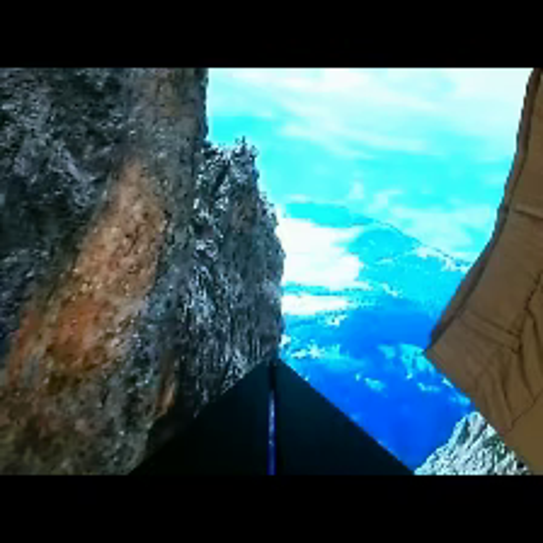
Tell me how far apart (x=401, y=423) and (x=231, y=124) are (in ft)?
0.86

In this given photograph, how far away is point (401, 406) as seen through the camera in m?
0.43

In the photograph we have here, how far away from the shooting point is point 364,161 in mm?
453

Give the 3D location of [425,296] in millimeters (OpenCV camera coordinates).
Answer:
(129, 12, 436)

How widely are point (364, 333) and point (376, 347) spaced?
0.045ft

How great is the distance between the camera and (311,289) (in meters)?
0.44

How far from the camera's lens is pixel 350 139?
456 mm

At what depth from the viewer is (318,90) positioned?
463mm

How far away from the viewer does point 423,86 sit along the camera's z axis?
463 millimetres

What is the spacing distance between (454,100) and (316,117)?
11.0 centimetres

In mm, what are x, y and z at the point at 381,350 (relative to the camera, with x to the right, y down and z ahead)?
(95, 51, 431)

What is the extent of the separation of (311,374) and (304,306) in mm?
50

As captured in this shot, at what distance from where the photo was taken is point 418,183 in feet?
1.47

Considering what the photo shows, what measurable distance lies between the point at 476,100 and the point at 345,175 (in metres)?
0.12

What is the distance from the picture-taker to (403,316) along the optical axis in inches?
17.09

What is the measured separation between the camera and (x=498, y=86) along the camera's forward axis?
461 millimetres

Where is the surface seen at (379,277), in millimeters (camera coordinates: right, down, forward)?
(95, -3, 438)

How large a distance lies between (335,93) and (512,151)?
145 mm
